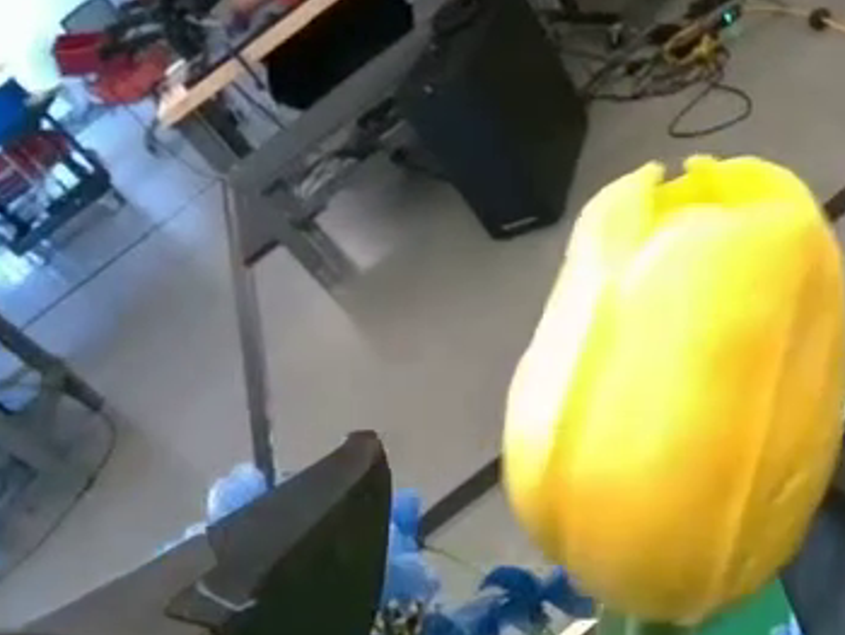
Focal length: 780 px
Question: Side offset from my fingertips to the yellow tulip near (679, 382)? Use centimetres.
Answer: Right 0.5cm

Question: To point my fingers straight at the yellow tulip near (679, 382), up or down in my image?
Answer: Up

